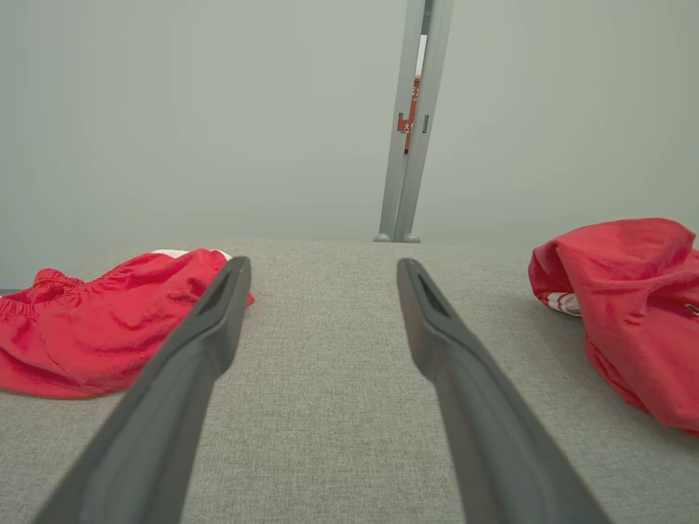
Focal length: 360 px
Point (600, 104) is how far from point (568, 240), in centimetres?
63.0 centimetres
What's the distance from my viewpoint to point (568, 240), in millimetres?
292 millimetres
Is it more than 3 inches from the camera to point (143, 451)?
No
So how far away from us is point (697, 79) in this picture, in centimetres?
73.9 centimetres
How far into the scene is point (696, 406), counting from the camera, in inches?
9.2 inches
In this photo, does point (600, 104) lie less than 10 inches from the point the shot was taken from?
No
